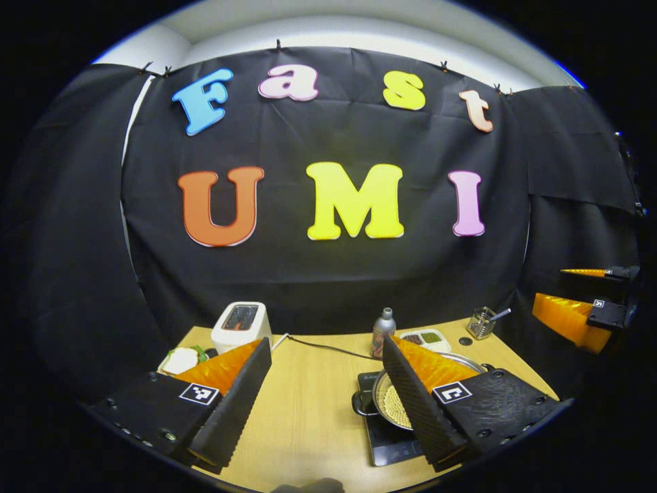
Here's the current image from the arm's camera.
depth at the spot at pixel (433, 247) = 75.0 cm
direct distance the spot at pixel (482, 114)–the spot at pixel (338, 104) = 71.2 cm
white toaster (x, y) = (240, 325)
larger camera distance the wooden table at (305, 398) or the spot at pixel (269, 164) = The spot at pixel (269, 164)
